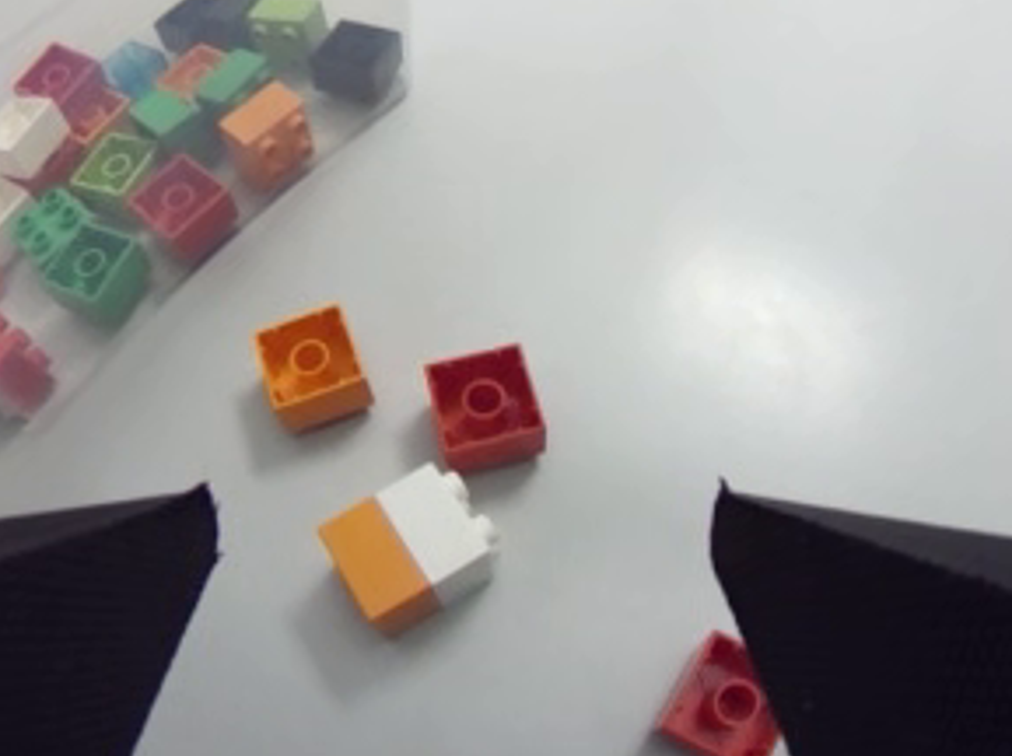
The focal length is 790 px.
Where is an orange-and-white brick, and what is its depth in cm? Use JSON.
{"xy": [407, 551], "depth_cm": 20.9}
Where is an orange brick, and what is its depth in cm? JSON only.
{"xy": [309, 365], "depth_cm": 26.6}
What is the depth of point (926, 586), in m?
0.058
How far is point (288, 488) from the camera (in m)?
0.255
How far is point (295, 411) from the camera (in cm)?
25.1
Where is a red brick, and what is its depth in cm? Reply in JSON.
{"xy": [484, 400], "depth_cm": 25.0}
